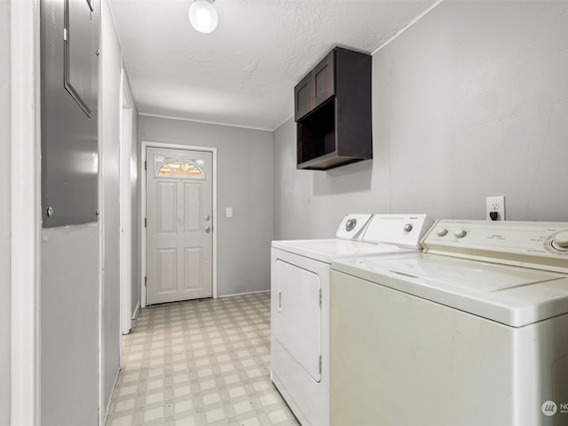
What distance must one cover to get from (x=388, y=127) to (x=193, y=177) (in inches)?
102

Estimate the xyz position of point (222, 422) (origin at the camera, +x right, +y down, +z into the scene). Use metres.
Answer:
(-0.33, 1.12, 1.52)

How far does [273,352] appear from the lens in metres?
1.81

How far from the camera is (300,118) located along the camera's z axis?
2.37m

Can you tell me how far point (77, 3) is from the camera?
3.09 feet

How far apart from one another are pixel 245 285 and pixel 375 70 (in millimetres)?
3022

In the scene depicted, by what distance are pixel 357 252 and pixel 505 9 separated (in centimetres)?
126

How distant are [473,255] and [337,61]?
4.97 feet

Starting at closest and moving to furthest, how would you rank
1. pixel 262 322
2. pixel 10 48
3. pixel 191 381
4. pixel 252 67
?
1. pixel 10 48
2. pixel 191 381
3. pixel 252 67
4. pixel 262 322

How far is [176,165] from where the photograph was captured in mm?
3587

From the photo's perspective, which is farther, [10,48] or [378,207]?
[378,207]

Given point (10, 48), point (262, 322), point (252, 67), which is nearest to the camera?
point (10, 48)

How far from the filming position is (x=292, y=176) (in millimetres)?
3414

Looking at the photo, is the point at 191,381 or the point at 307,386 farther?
the point at 191,381

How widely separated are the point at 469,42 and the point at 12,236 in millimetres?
1875

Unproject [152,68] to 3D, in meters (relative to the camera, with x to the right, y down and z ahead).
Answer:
(-1.06, -1.17, 2.33)

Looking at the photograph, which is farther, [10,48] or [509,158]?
[509,158]

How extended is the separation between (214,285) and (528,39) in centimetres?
364

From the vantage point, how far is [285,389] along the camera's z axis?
1.64 metres

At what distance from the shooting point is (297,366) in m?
1.48

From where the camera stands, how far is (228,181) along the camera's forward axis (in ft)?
12.5

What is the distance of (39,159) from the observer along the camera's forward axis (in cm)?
64

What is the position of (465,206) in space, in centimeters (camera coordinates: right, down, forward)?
(92, -4, 138)
